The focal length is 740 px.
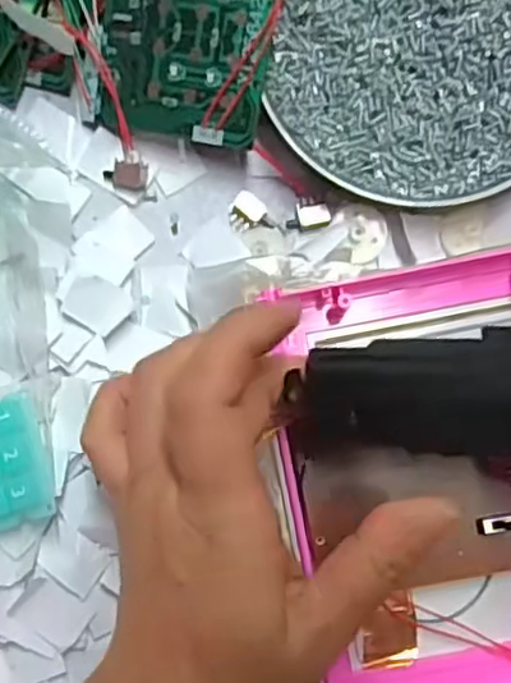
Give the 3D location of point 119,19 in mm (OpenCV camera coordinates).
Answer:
(-53, -121, 309)

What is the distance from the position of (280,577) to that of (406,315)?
0.393 feet

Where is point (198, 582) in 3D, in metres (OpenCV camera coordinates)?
(-0.016, 0.070, 0.206)

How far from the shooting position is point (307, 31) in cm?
32.0

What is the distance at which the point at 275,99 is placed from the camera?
313 millimetres

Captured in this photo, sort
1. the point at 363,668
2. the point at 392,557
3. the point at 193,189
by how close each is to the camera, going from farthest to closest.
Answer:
the point at 193,189 > the point at 363,668 > the point at 392,557

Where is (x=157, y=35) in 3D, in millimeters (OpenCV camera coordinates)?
(-38, -114, 307)

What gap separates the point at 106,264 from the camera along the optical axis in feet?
1.02

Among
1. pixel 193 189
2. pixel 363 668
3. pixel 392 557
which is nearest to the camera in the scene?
pixel 392 557

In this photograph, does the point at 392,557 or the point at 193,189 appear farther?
the point at 193,189

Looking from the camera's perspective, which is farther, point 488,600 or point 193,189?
point 193,189

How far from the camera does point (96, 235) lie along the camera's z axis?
1.036 ft

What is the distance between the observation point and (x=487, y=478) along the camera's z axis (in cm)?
26.3

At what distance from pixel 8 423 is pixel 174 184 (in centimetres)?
12.1

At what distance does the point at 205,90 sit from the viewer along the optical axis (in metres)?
0.30

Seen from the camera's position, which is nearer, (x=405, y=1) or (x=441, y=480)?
(x=441, y=480)

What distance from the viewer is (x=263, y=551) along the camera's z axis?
203 mm

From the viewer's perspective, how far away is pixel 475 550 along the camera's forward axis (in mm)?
260

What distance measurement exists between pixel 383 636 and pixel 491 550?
50mm

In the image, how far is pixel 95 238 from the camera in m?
0.32

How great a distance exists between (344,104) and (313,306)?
9.0 centimetres

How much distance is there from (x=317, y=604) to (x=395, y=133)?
19.7 cm
